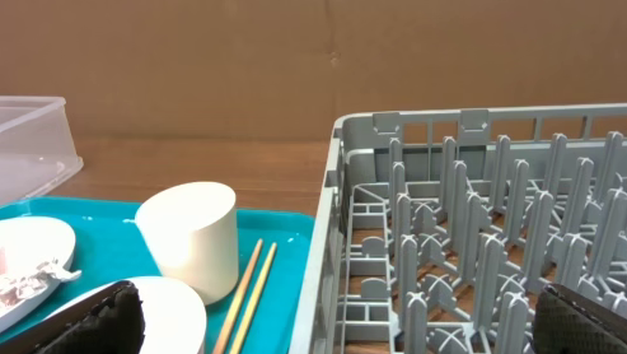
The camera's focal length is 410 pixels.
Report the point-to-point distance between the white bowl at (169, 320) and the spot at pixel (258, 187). About 25.3 centimetres apart.
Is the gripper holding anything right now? No, the gripper doesn't appear to be holding anything.
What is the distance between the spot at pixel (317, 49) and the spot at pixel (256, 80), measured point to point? Straight line: 11.1 centimetres.
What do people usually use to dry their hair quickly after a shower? A hair dryer
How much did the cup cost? I can't tell the cup's price from the photo.
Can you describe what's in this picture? A blue tray with white dishes, a white cup and a pair of chopsticks sits beside an empty grey dish rack on a wooden surface, with a clear plastic container at the left.
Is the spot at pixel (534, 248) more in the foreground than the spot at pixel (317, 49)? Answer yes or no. yes
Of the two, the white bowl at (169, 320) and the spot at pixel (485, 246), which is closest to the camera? The spot at pixel (485, 246) is closer to the camera.
